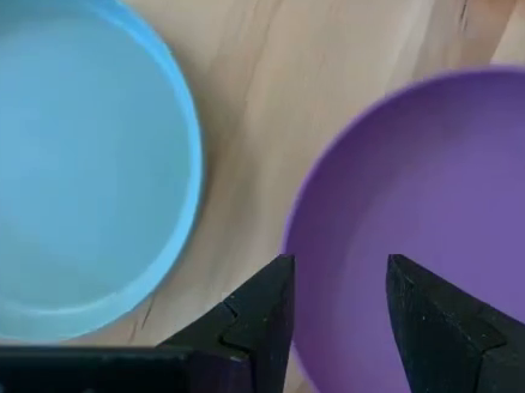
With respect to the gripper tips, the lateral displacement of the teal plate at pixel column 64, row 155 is 14.1 centimeters to the left.
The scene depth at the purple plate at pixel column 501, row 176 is 19.8 centimeters.
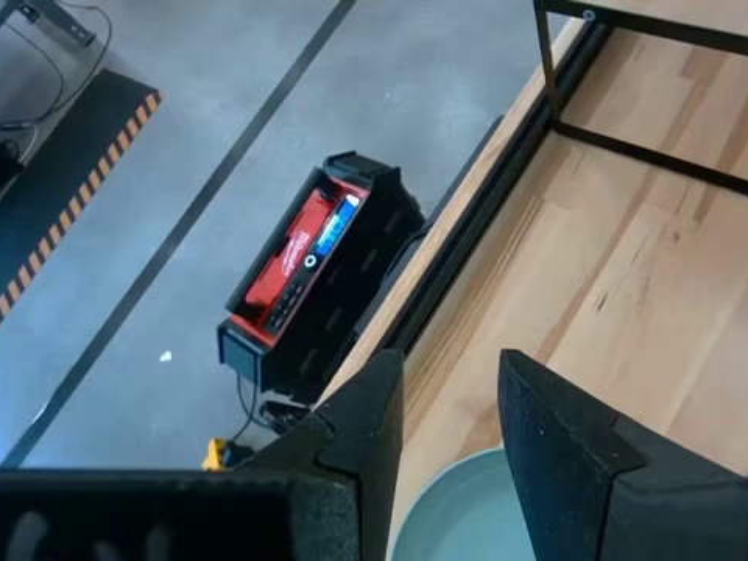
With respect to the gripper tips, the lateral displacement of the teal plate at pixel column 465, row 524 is 2.6 centimeters to the right.
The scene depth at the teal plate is 34.9 centimeters.
